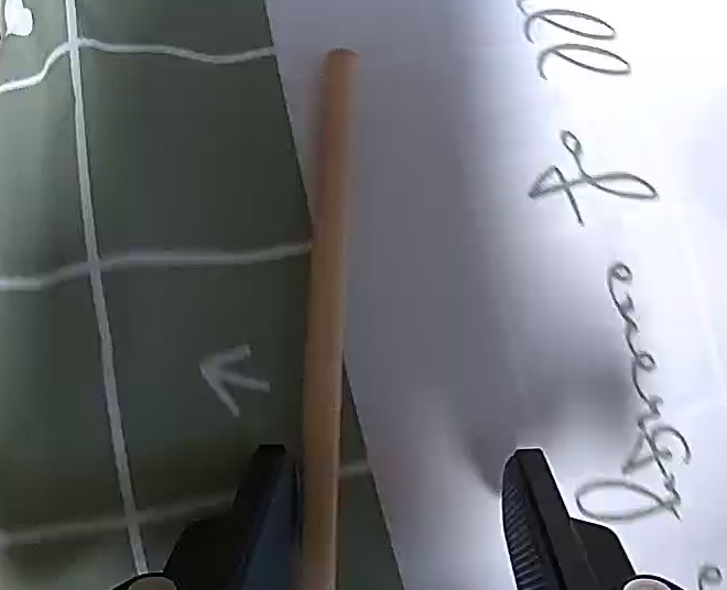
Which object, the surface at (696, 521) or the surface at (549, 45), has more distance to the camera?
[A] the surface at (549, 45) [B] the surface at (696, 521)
A
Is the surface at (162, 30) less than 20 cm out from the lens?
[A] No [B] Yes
B
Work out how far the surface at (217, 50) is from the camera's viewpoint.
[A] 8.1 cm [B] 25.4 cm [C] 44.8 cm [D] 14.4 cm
D
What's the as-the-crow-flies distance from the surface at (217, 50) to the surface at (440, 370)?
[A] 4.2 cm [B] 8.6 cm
B
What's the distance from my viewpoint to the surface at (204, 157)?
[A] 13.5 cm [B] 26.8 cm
A
